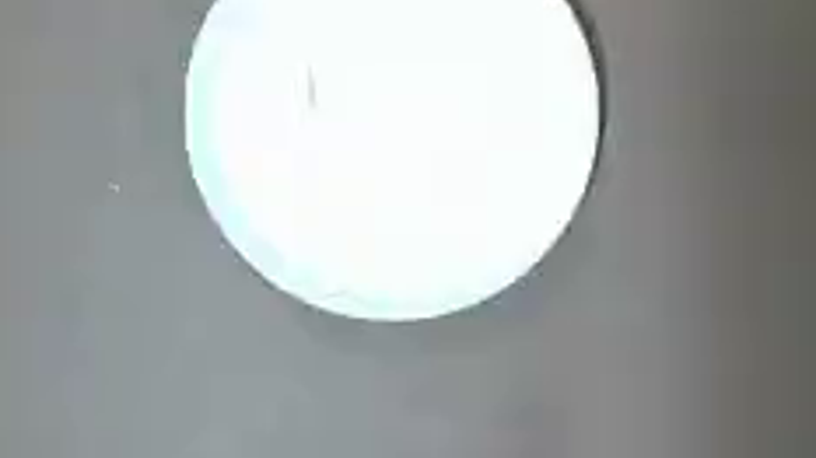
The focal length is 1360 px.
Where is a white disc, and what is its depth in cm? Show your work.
Position in the image: (390, 92)
Endpoints: (187, 113), (597, 113)
Size in pixels = 597 − 187 = 410 px
Actual size ≈ 18.4 cm
Depth = focal length × actual size / size in pixels = 1360 × 18.4 / 410 = 61.0 cm
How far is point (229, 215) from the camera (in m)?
0.615
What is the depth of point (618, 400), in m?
0.633
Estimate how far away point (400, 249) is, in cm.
62.1
